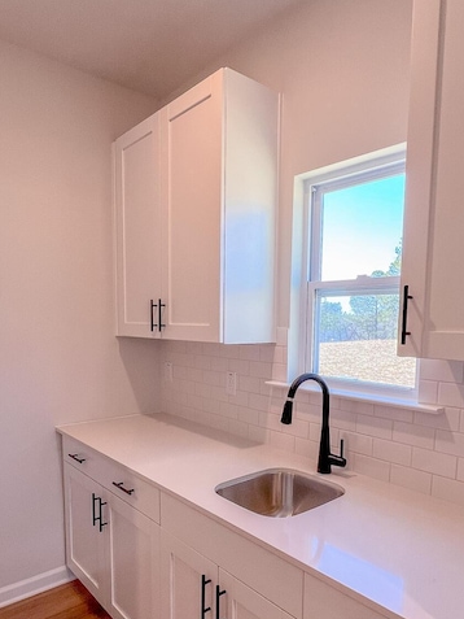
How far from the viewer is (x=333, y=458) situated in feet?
5.23

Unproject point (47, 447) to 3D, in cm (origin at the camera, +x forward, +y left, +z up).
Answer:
(224, 98, -75)

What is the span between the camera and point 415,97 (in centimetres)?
119

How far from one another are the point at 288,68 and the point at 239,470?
167 centimetres

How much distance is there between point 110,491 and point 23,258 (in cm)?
122

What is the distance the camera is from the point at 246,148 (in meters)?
1.86

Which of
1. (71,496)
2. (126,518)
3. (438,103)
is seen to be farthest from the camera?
(71,496)

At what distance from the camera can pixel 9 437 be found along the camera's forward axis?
2.12 m

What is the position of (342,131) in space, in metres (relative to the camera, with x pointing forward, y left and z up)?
(1.73, -0.42, 0.65)

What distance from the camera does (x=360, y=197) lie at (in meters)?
1.78

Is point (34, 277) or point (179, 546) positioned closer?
point (179, 546)

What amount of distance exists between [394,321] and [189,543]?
1.07 metres

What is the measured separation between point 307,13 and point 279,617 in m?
2.15

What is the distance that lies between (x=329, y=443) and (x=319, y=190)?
3.49 feet

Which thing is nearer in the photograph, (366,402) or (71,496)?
(366,402)

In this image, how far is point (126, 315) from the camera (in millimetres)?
2434

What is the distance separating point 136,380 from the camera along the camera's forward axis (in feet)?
8.59

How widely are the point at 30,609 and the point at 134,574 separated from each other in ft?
2.74

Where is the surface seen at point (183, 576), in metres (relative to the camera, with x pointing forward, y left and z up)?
(1.38, 0.17, -0.93)

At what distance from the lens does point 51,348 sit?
229 centimetres

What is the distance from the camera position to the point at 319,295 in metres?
1.89

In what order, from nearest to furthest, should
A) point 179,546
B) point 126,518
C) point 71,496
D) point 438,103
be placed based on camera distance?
point 438,103 → point 179,546 → point 126,518 → point 71,496

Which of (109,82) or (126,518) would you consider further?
(109,82)
